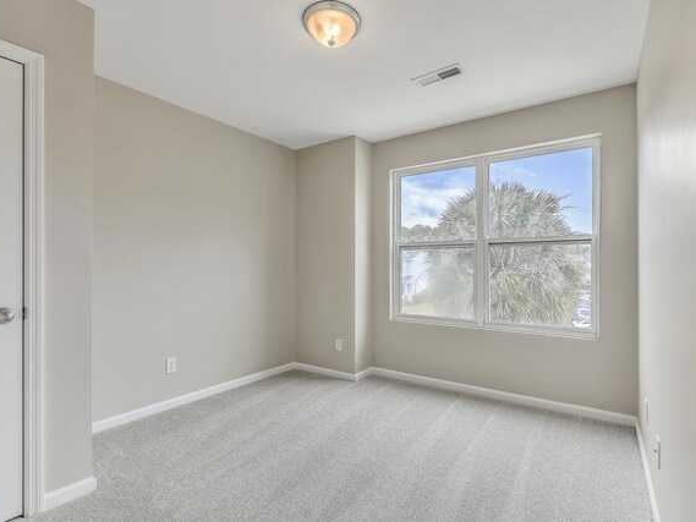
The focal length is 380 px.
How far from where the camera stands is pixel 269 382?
381 cm

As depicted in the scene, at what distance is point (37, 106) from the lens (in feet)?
5.92

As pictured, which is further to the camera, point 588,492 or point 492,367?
point 492,367

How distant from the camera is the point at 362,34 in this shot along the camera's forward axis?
2.20 m

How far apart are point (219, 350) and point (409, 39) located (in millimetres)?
2954

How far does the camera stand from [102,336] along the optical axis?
107 inches

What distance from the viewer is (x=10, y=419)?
1.74 metres

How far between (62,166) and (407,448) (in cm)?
252

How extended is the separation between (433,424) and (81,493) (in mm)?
2163

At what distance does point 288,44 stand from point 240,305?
7.76 feet

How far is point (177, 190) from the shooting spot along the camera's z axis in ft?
10.5

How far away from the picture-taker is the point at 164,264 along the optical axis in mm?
3107

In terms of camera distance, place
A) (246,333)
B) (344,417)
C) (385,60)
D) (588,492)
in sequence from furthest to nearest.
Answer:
(246,333), (344,417), (385,60), (588,492)

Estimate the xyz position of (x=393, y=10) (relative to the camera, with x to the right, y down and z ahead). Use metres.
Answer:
(0.24, -1.33, 1.98)

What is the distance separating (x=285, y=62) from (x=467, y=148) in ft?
6.04

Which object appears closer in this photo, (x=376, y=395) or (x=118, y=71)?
(x=118, y=71)

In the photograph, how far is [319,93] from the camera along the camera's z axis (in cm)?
294

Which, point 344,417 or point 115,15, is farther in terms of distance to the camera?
point 344,417

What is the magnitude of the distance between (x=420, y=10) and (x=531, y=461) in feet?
8.73

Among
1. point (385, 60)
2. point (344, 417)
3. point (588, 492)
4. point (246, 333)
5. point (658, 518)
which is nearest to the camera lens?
point (658, 518)

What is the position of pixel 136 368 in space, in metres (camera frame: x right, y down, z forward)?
(-1.61, 0.82, 2.92)

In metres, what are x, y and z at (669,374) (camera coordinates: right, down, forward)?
(1.31, 0.46, 1.50)

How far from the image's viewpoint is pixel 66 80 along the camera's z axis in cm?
190
